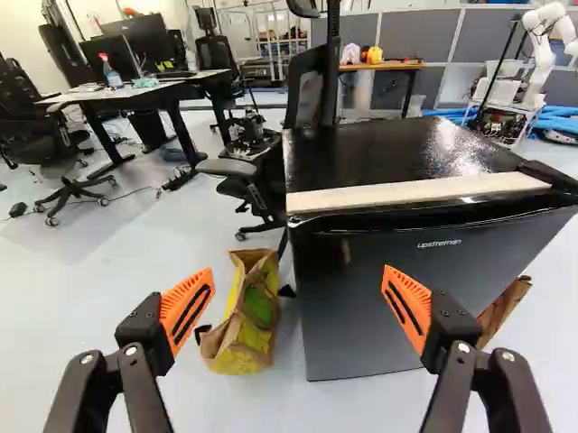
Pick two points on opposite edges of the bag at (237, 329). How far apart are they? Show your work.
Physical size ~ 47.2 cm
Edges: (230, 374), (252, 249)
Apparent size = sqrt((252 - 230)**2 + (374 - 249)**2) = 127 px
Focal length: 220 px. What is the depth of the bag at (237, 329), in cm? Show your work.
Distance = focal length * physical size / apparent size = 220 * 47.2 / 127 = 81.8 cm
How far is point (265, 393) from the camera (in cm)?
79.3
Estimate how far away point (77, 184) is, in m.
1.87
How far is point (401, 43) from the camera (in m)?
2.43
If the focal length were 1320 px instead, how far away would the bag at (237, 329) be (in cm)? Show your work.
Distance = focal length * physical size / apparent size = 1320 * 47.2 / 127 = 490.6 cm
